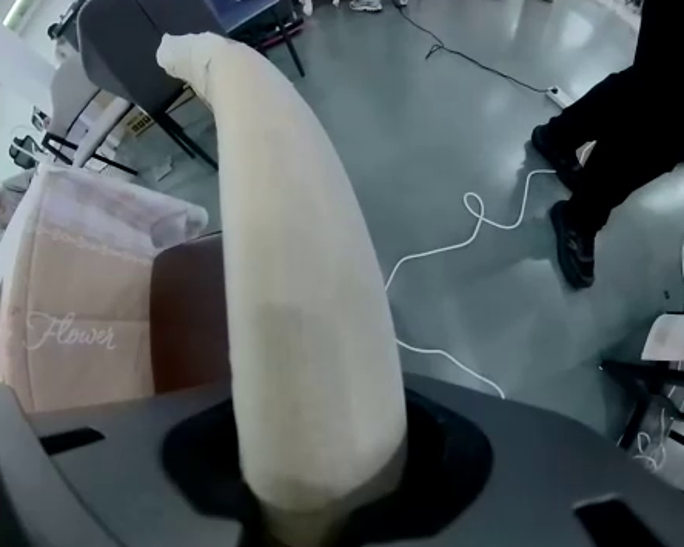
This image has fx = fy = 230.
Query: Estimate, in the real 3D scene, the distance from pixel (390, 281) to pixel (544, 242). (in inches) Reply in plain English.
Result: Best guess: 21.4 inches.
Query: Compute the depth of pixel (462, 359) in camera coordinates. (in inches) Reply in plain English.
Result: It's 24.6 inches away.
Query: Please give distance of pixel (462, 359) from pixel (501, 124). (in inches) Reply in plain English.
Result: ~35.7 inches
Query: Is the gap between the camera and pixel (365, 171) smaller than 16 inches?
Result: no
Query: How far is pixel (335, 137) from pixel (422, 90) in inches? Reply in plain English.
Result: Close to 18.5 inches.
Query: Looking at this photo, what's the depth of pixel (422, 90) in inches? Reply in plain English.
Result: Close to 32.5 inches.
